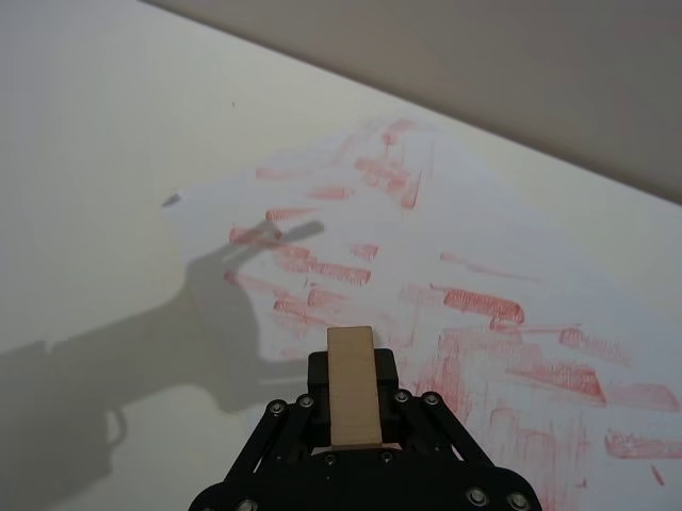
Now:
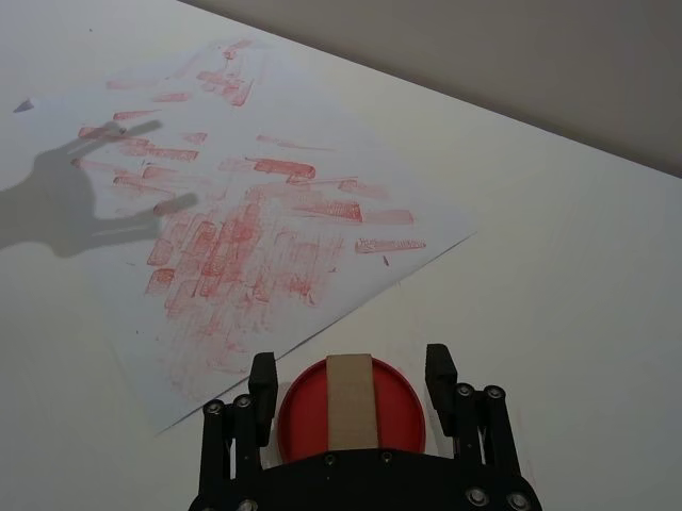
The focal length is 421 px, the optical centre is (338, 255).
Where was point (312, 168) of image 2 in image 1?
[519, 308]
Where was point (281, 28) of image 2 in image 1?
[442, 103]
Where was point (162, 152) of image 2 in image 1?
[327, 269]
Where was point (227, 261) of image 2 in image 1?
hidden
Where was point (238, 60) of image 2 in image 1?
[399, 145]
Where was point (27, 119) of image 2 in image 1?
[172, 214]
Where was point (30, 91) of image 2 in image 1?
[175, 177]
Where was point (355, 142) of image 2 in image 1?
[567, 269]
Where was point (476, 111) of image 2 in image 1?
out of view
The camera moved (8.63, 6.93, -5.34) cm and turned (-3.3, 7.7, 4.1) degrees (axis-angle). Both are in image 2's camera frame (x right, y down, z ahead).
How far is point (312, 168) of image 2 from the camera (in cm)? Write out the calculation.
Same point in image 1: (519, 308)
Lens distortion: small
With the camera's turn undone = (519, 308) rotated by (3.3, -7.7, -4.1) degrees = (457, 271)
Disparity in x = 457 − 312 = 145 px
Pixels from centre = 457 − 338 = 119 px
Depth = (focal length × move right − pixels from centre × move ahead) / disparity = (421 × 8.63 − 119 × (-5.34)) / 145 = (3633.23 − (-635.46)) / 145 = 4268.69 / 145 = 29.4 cm
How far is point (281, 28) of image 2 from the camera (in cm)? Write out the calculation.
Same point in image 1: (442, 103)
Lens distortion: small
With the camera's turn undone = (442, 103) rotated by (3.3, -7.7, -4.1) degrees = (373, 74)
Disparity in x = 373 − 281 = 92 px
Pixels from centre = 373 − 338 = 35 px
Depth = (focal length × move right − pixels from centre × move ahead) / disparity = (421 × 8.63 − 35 × (-5.34)) / 92 = (3633.23 − (-186.9)) / 92 = 3820.13 / 92 = 41.5 cm
